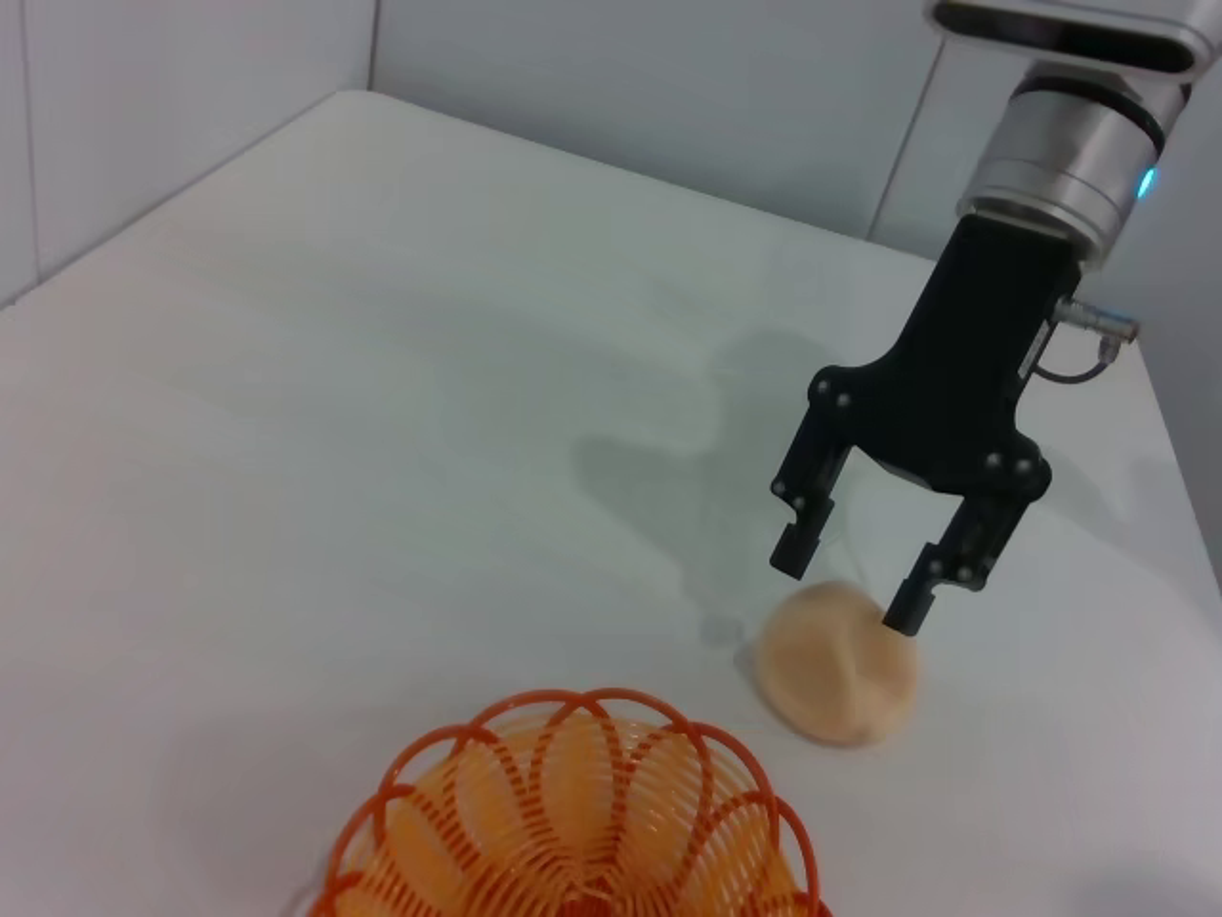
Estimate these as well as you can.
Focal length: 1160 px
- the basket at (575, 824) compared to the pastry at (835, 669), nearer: The basket
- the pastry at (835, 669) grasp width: 6.4 centimeters
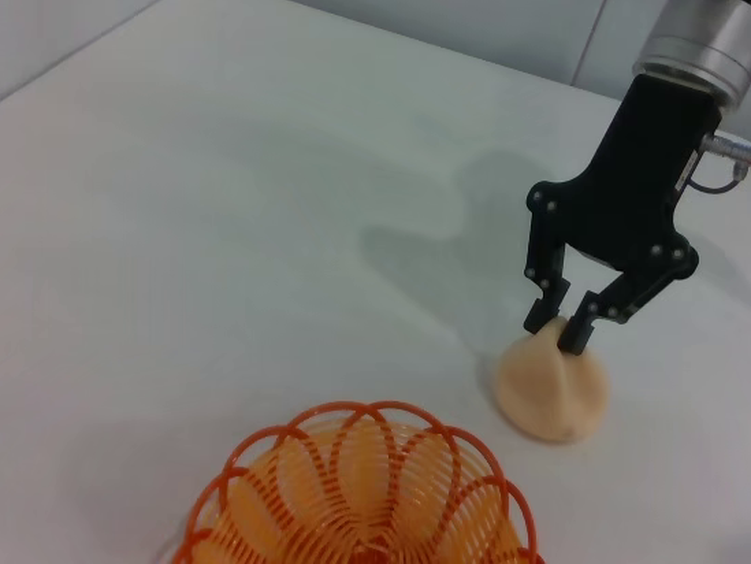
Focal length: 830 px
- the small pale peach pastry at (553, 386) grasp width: 5.9 centimeters
